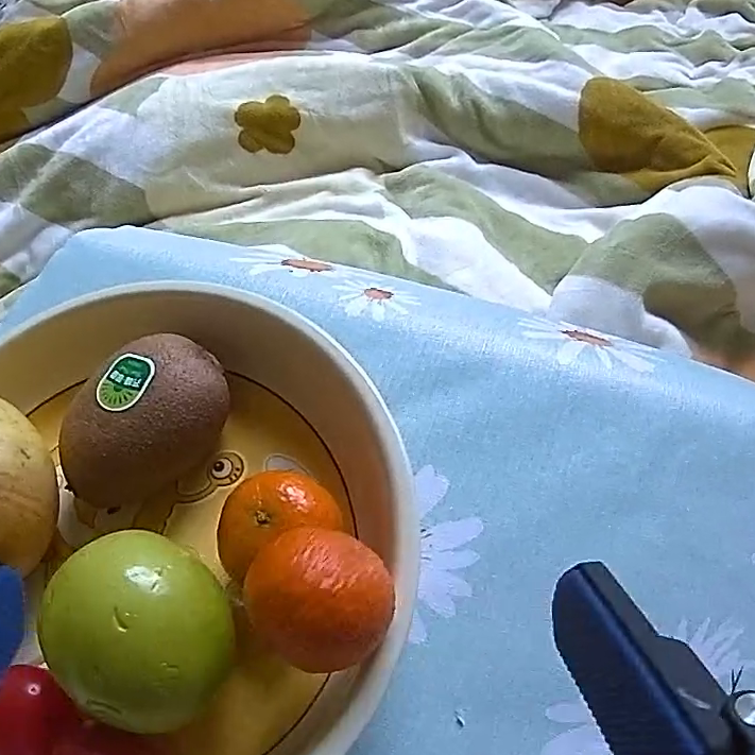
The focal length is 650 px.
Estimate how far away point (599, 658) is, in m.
0.089
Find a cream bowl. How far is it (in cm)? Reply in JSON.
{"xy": [389, 470], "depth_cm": 17.7}
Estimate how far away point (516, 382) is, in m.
0.223
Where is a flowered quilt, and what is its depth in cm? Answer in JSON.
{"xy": [442, 109], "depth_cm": 55.7}
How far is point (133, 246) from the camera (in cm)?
32.0
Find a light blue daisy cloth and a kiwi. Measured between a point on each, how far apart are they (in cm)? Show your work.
Light blue daisy cloth: at (654, 513), depth ~ 18.4 cm
Kiwi: at (144, 428), depth ~ 19.9 cm
Difference across the image ~ 16.5 cm
Depth difference = 19.9 - 18.4 = 1.5 cm
Total distance = sqrt(difference across the image**2 + depth difference**2) = sqrt(16.5**2 + 1.5**2) = 16.6 cm
